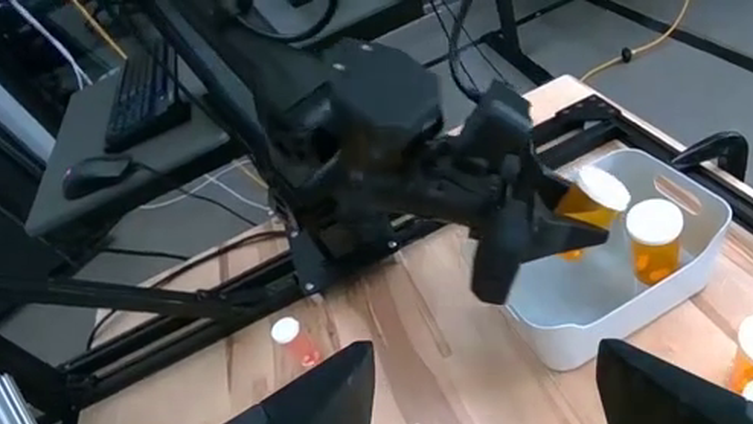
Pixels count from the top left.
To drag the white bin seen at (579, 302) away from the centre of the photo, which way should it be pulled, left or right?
right
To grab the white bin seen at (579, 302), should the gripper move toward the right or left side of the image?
right
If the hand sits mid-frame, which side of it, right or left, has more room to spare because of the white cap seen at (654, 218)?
left
